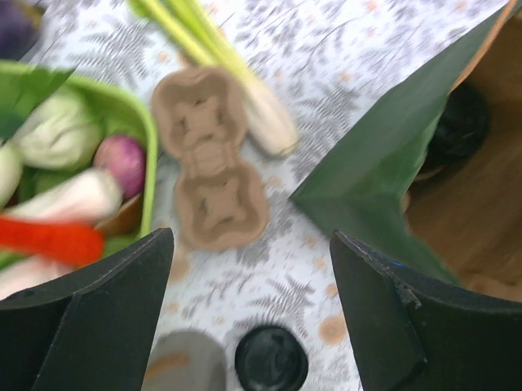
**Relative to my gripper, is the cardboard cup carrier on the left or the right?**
left

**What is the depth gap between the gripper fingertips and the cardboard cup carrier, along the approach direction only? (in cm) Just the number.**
19.3

